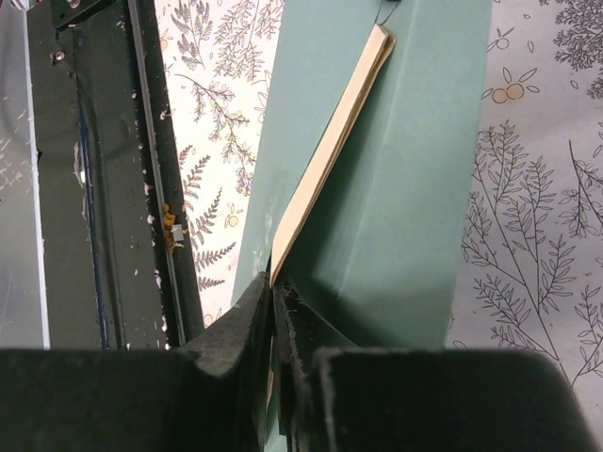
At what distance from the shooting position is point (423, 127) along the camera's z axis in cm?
10.3

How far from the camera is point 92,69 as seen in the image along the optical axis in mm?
365

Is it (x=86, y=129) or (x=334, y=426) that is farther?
(x=86, y=129)

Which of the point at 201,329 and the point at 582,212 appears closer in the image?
the point at 582,212

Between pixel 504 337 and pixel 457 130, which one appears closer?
pixel 457 130

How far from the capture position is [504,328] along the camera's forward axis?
226 mm

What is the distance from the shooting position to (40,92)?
38.3 centimetres

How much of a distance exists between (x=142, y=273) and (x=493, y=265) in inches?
9.61

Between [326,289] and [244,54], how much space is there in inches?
9.81

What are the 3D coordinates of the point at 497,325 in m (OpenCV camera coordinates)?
(0.106, 0.054, 0.227)

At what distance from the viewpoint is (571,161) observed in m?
0.23

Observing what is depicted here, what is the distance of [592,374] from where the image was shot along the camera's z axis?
0.690 ft

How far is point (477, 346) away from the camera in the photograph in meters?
0.23

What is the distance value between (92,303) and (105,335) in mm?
29

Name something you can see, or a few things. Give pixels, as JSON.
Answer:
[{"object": "cream letter", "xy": [330, 160]}]

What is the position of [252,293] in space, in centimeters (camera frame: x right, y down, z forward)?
(-1.4, 1.9, 11.6)

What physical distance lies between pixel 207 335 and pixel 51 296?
321 millimetres

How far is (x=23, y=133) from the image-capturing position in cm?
38.4
